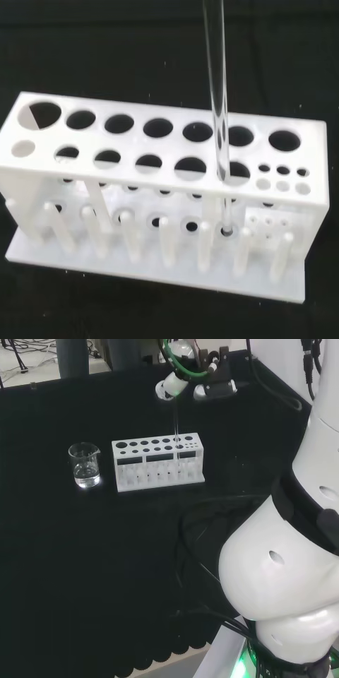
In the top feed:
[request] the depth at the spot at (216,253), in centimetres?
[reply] Roughly 33 centimetres.
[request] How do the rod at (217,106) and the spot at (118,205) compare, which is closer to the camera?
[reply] The rod at (217,106).
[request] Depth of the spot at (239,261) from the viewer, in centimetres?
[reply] Roughly 30 centimetres.
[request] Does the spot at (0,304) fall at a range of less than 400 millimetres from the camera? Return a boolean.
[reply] True
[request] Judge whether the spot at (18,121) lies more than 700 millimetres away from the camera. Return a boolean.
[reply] False
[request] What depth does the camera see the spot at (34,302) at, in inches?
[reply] Roughly 13 inches.
